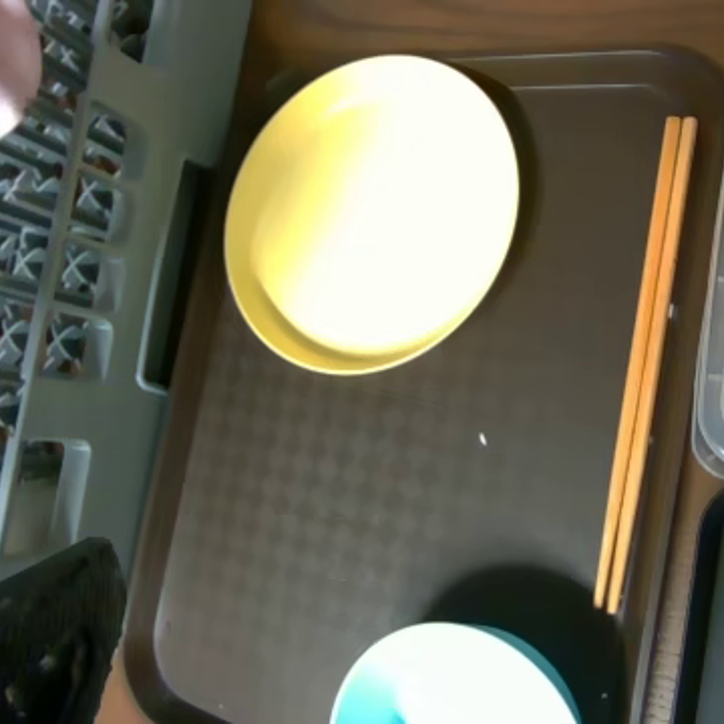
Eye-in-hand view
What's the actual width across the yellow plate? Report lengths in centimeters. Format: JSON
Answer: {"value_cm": 18.5}
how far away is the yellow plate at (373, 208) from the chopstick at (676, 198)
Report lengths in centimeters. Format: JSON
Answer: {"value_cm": 16.9}
